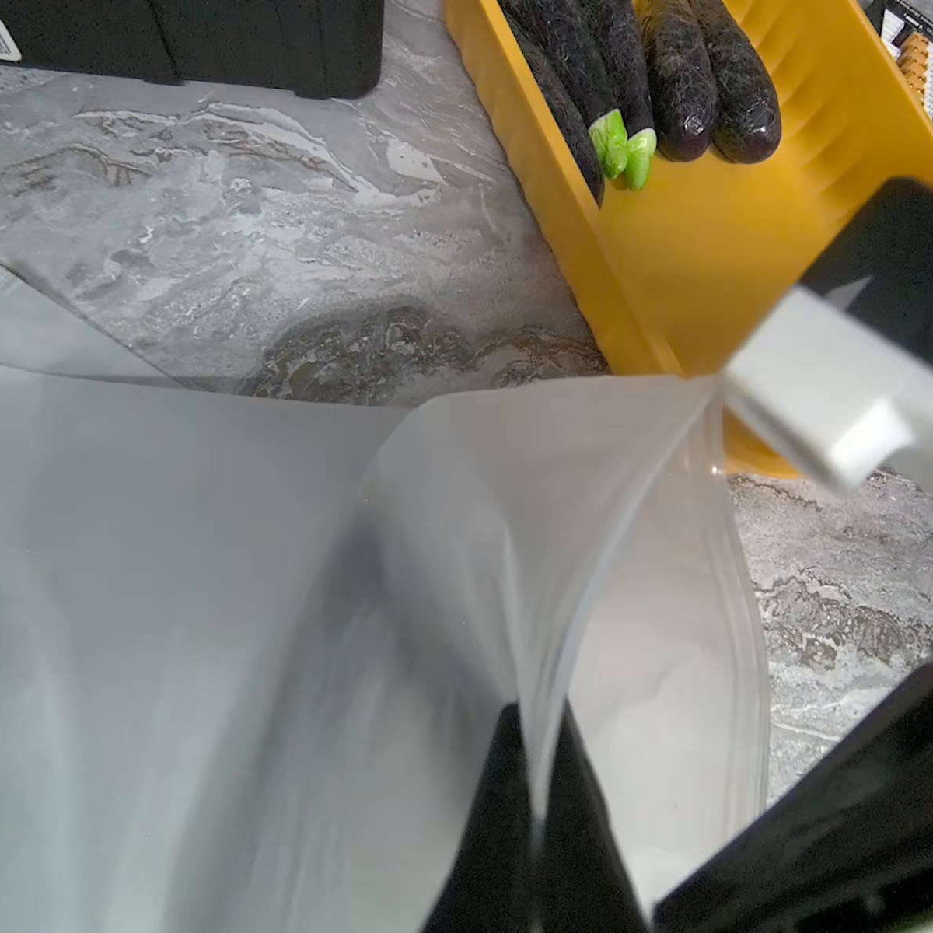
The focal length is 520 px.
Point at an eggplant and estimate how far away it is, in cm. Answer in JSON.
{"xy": [682, 79], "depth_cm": 30.7}
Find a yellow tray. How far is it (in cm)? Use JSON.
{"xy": [682, 260], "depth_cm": 32.2}
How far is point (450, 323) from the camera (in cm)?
27.0
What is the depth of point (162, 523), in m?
0.210
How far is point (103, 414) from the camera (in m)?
0.215
